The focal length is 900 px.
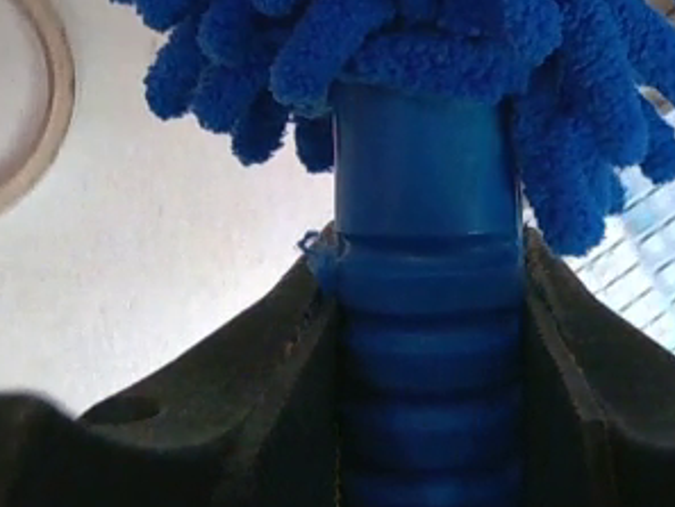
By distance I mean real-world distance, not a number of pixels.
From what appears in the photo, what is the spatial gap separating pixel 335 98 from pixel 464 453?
0.046 metres

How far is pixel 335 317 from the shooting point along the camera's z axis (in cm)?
10.8

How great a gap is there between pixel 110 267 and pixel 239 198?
0.154ft

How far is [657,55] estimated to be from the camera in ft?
0.353

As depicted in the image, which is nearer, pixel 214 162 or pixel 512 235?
pixel 512 235

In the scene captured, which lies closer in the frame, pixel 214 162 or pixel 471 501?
pixel 471 501

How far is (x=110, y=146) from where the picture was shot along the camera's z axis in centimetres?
29.9

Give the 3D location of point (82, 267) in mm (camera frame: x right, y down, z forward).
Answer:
(-82, 3, 304)

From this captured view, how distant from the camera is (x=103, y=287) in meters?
0.305

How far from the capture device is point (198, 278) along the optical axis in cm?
30.9

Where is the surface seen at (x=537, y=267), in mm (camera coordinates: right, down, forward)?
(27, 2, 121)

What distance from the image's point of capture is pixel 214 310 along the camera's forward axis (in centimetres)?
31.2

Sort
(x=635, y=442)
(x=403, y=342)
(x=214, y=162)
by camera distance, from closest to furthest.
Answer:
(x=635, y=442) < (x=403, y=342) < (x=214, y=162)

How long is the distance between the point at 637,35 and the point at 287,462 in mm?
68

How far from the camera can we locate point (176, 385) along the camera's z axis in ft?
0.284

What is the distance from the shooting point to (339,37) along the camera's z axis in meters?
0.100

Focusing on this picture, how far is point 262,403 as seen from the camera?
3.14 inches

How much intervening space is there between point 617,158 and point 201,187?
21.7 centimetres

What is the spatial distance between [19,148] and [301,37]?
0.215m

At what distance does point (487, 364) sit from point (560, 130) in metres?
0.030

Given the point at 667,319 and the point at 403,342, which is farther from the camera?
the point at 667,319

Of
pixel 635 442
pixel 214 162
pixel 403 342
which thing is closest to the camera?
pixel 635 442

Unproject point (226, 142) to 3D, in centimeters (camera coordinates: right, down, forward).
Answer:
(-3.7, -3.8, 30.4)
